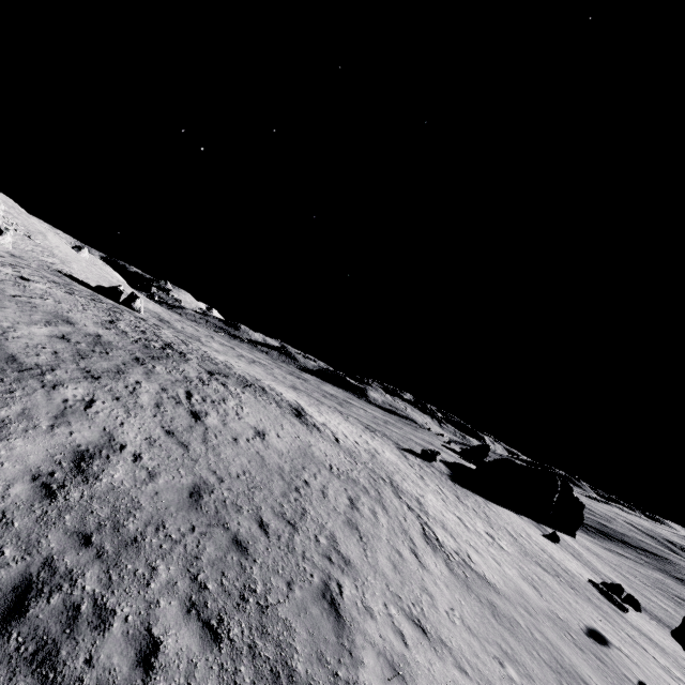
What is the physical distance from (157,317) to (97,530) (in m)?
56.6

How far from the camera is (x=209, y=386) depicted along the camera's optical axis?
58.8ft

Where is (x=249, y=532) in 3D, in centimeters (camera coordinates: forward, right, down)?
(857, -232, 475)

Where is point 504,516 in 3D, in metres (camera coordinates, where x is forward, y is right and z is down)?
(34.00, 16.10, 17.27)

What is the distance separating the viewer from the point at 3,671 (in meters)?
4.10

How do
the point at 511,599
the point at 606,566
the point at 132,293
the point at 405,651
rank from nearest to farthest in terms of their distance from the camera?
the point at 405,651, the point at 511,599, the point at 132,293, the point at 606,566

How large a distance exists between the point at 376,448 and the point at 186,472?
68.3 feet

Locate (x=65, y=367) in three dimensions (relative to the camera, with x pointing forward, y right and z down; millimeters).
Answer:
(11234, -9075, 825)

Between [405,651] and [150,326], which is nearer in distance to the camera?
[405,651]

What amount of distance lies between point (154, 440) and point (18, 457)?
132 inches

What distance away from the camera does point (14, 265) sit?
920 inches

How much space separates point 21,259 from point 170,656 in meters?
41.7

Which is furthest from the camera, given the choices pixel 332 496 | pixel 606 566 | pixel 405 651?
pixel 606 566

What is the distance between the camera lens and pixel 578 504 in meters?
54.4

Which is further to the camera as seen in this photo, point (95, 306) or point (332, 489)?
point (95, 306)

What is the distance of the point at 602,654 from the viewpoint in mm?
15500

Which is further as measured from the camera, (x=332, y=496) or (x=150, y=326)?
(x=150, y=326)

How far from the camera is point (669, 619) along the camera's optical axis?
37.8 m

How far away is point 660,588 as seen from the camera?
52.0 metres

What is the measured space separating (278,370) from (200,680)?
74.8 meters

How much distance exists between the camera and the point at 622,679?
14.3 meters

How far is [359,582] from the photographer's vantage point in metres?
9.11

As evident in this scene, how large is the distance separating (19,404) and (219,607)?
685cm
